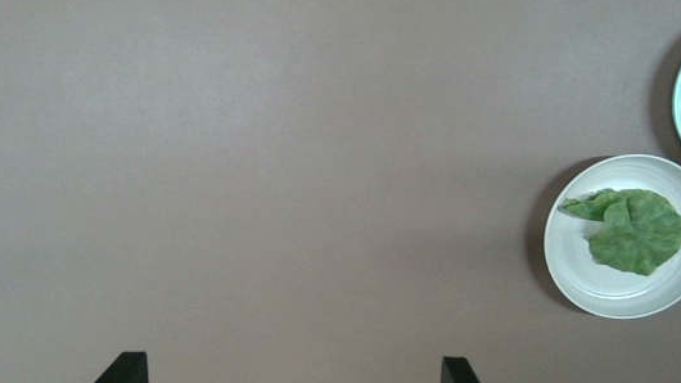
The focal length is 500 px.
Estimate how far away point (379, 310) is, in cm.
63.1
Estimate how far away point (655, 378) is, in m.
0.63
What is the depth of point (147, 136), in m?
0.61
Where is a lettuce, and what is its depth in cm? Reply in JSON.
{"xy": [640, 235], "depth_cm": 58.7}
